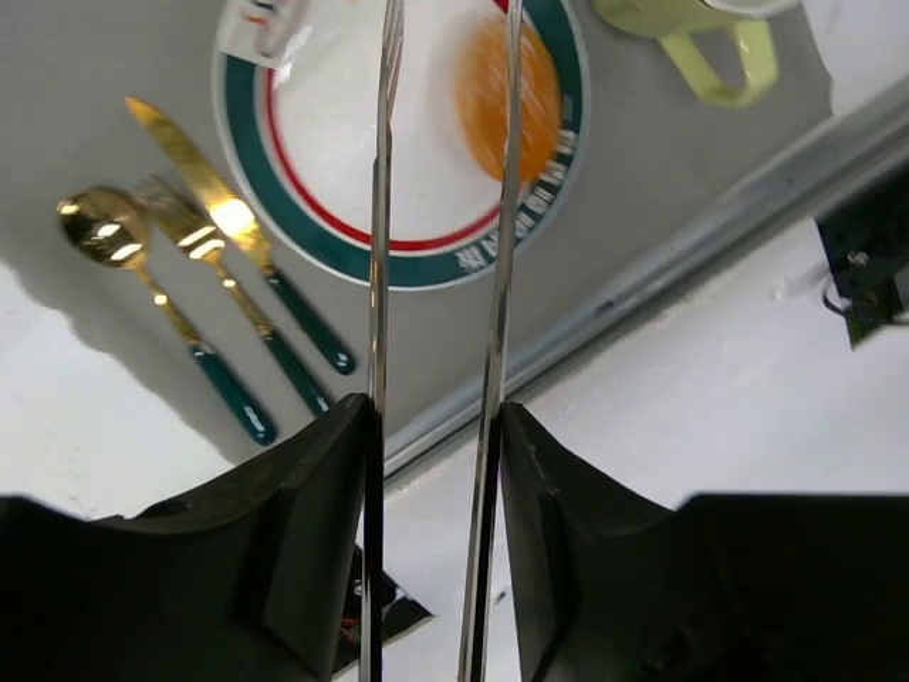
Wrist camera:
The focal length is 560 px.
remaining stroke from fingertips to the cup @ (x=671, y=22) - 20.8 centimetres
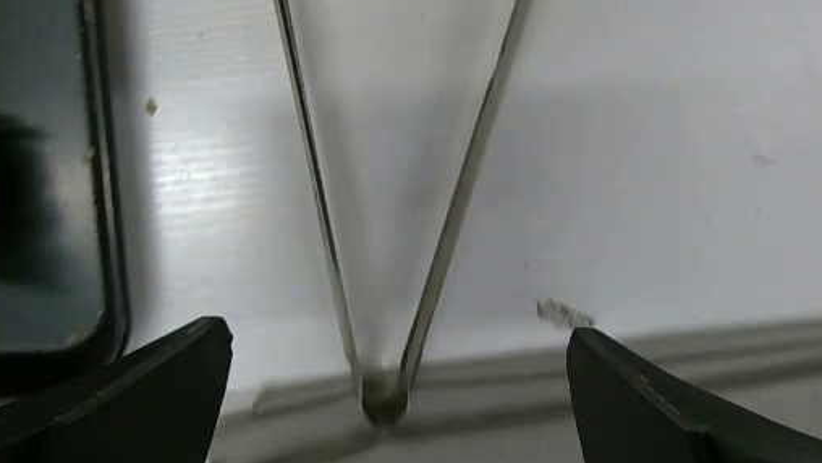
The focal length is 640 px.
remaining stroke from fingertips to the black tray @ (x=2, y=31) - 13.6 centimetres
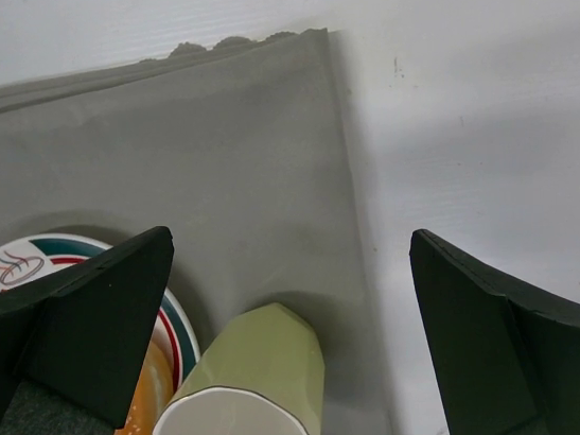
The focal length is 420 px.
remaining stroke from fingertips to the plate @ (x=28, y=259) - 7.1 centimetres
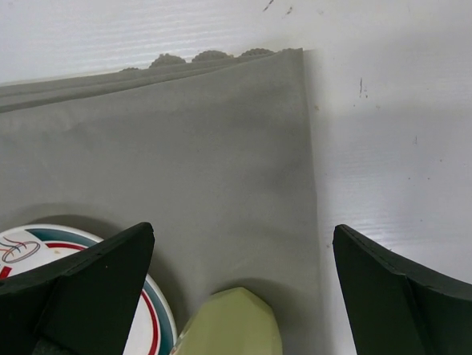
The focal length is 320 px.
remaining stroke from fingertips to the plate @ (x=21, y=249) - 5.1 centimetres
